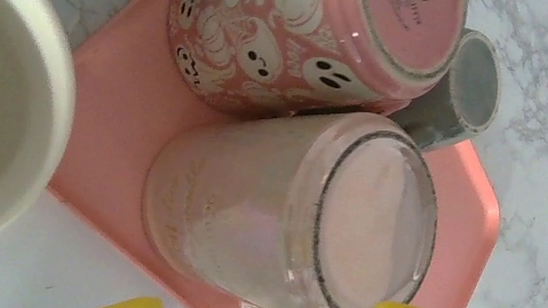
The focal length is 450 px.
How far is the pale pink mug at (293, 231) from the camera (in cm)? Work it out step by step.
True size ≈ 9.2 cm
Edges: (235, 295), (393, 123)
Size in pixels = sqrt((393 - 235)^2 + (295 - 123)^2) = 234 px
Depth = focal length * true size / size in pixels = 450 * 9.2 / 234 = 17.7 cm
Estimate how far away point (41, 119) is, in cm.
11.4
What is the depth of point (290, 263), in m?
0.147
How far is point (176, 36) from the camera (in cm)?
22.5
